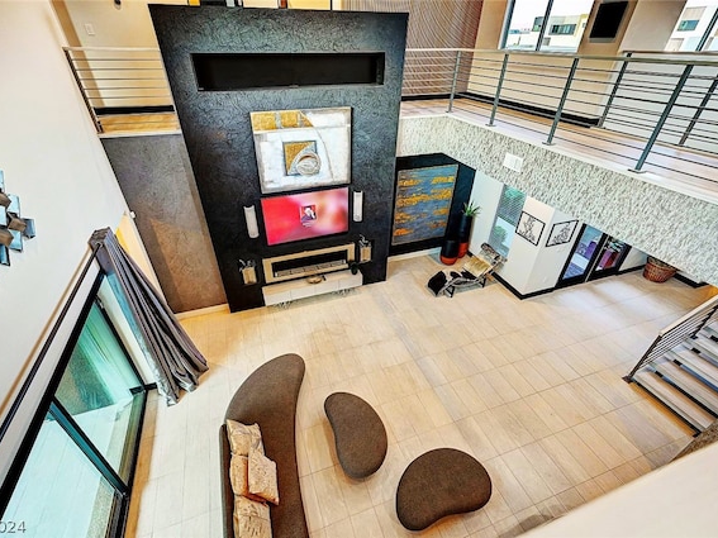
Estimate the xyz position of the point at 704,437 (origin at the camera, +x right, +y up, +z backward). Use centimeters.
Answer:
(319, -156, -319)

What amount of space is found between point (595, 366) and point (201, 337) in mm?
6036

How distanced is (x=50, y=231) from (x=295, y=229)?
10.5 feet

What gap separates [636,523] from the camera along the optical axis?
49 centimetres

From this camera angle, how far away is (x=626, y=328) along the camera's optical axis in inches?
226

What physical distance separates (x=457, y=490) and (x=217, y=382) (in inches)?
130

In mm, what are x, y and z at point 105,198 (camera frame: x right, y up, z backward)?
(-2810, 785, -3685)

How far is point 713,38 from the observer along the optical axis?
4.14m

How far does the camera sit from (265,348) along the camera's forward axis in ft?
17.1

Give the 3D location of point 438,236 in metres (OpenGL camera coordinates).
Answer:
(1.76, 0.73, -7.52)

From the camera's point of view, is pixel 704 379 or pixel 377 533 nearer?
pixel 377 533

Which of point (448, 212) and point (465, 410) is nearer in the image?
point (465, 410)

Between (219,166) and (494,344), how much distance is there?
484 centimetres

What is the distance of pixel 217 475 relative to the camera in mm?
3711

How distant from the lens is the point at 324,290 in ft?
19.6

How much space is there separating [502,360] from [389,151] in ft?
11.8

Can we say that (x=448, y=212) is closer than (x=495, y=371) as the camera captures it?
No

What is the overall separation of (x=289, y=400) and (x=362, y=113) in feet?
13.0

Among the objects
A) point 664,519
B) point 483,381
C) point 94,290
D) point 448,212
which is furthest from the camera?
point 448,212

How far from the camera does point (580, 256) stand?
655cm

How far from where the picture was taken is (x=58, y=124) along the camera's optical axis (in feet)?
9.61

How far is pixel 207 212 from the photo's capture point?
4.72m

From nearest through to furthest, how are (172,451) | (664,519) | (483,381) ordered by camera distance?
(664,519) → (172,451) → (483,381)
